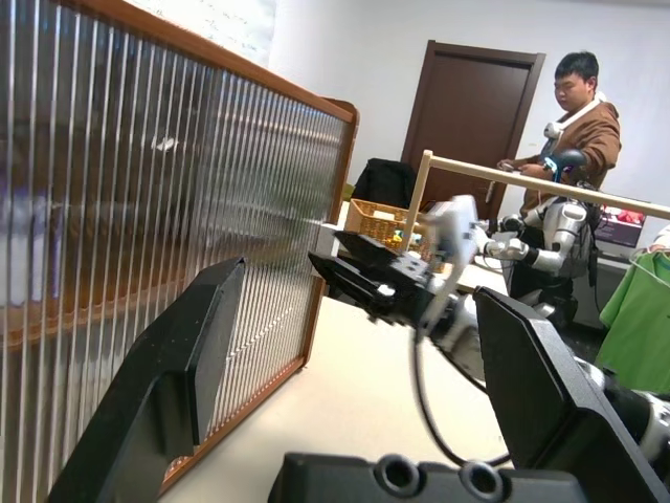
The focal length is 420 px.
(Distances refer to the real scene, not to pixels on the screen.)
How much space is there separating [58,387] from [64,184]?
10.4 centimetres

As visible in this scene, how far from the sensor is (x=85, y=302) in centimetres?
20.7

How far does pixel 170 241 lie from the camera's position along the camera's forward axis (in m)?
0.249

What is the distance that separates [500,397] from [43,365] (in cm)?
20.7

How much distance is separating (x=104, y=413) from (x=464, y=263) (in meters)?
0.271

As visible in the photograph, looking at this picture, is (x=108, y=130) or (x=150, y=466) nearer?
(x=150, y=466)

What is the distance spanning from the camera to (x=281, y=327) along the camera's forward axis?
446mm

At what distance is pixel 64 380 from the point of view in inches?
8.23

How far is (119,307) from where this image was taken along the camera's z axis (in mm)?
228

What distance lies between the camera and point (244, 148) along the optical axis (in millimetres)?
290

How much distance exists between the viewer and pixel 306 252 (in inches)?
17.68

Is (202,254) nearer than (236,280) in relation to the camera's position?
No

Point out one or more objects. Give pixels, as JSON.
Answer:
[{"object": "person", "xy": [577, 116]}]

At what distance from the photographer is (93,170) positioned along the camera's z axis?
191 millimetres

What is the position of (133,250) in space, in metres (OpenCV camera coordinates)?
(-0.110, -0.001, 0.225)

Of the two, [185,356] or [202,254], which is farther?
[202,254]

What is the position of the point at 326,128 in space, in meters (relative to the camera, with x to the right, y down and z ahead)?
(-0.008, -0.123, 0.407)

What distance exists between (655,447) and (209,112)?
0.380m
